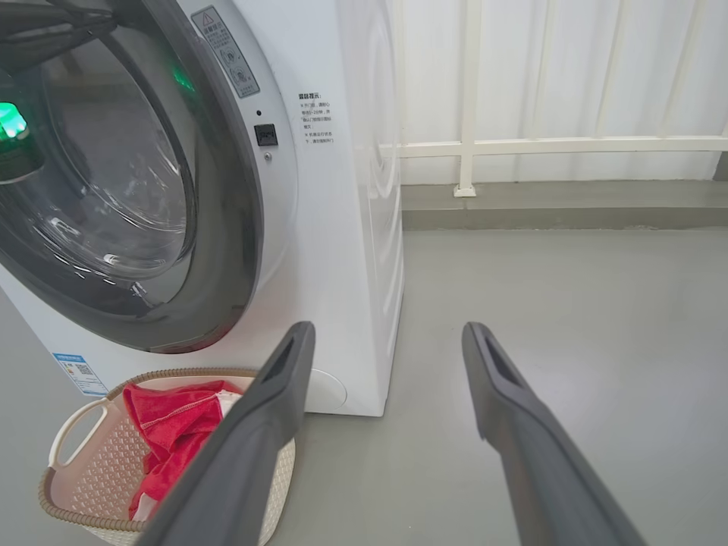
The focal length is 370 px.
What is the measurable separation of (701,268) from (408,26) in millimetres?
1041

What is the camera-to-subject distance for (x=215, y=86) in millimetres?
297

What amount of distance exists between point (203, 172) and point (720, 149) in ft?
4.916

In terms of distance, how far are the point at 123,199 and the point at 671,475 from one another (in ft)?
2.752

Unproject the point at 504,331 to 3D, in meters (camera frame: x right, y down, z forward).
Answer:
(0.302, 0.126, 0.782)

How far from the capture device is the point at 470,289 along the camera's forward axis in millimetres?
940

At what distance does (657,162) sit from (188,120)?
1.462 m

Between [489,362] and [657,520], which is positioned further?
[657,520]

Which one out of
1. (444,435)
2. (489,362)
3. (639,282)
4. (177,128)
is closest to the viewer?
(489,362)

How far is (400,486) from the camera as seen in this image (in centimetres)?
50.8

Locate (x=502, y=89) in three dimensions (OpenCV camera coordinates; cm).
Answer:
(42.4, -56.3, 116.9)

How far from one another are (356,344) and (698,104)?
1333 mm

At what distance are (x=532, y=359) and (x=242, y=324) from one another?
53.9 cm

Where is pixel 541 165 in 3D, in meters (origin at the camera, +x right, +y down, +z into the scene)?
(0.610, -0.369, 1.292)

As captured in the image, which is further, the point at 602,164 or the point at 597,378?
the point at 602,164

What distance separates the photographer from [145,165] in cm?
47.3

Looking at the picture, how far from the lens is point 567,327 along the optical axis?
770 millimetres

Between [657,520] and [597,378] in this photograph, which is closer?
[657,520]

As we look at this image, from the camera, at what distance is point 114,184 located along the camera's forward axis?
0.498 m

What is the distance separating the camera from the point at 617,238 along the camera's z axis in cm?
109.5

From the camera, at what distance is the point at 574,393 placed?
61.8cm

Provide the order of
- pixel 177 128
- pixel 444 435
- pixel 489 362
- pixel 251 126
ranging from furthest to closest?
pixel 444 435 → pixel 251 126 → pixel 177 128 → pixel 489 362

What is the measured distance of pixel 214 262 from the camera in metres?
0.368
